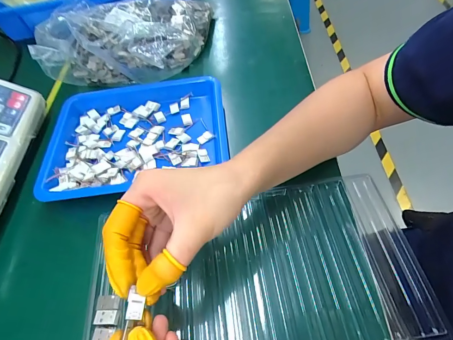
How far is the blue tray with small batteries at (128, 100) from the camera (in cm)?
36.9
